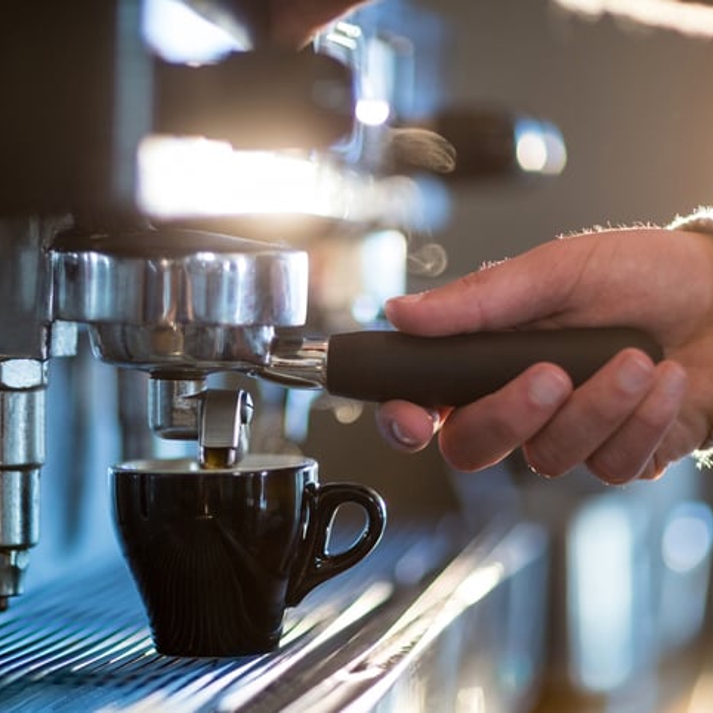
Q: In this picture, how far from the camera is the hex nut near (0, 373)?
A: 62.4 centimetres.
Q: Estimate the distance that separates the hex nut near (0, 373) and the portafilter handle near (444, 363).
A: Best guess: 13.3 centimetres.
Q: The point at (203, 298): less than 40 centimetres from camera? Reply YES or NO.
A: NO
